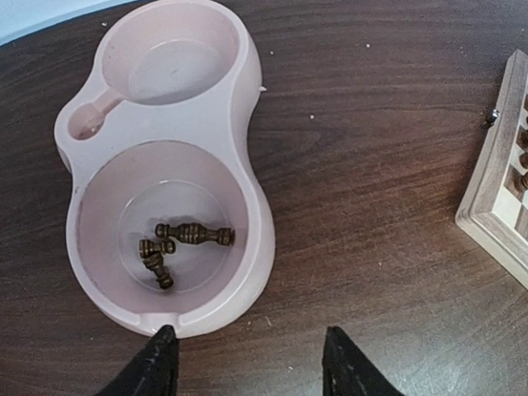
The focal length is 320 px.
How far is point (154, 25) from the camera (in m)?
0.284
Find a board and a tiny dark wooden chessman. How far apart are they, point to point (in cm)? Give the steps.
Board: at (503, 218), depth: about 23.0 cm
Tiny dark wooden chessman: at (192, 233), depth: about 23.2 cm
Gap in the image plane: about 27.6 cm
Depth gap = 23.2 - 23.0 = 0.2 cm
Distance = sqrt(gap in the image plane^2 + depth gap^2) = sqrt(27.6^2 + 0.2^2) = 27.6 cm
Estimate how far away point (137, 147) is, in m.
0.222
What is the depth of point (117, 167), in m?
0.226
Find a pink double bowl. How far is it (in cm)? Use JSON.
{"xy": [151, 133], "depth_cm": 22.4}
